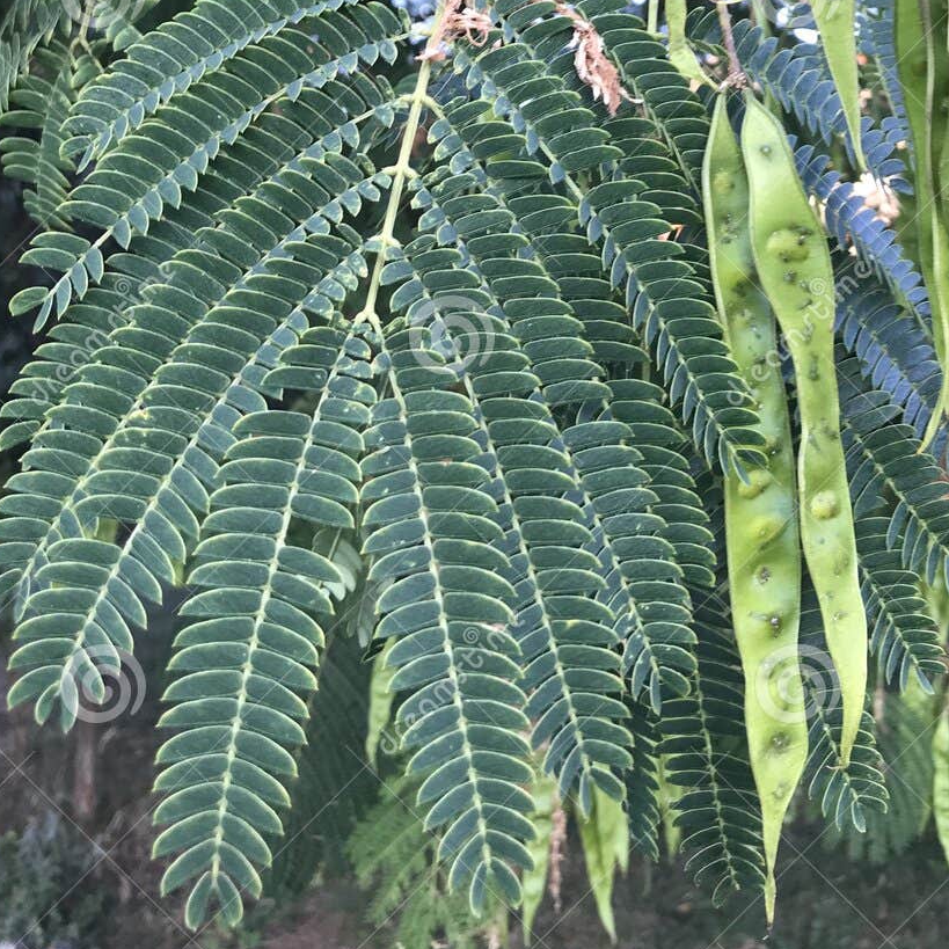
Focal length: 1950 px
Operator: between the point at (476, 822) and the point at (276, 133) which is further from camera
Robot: The point at (276, 133).
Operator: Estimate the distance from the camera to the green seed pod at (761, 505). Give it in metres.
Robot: About 0.325 m.
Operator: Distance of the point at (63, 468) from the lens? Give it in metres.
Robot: About 0.314 m.
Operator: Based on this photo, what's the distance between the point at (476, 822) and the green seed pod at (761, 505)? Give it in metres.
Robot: About 0.069 m.
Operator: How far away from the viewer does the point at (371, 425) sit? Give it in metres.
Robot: About 0.308 m.
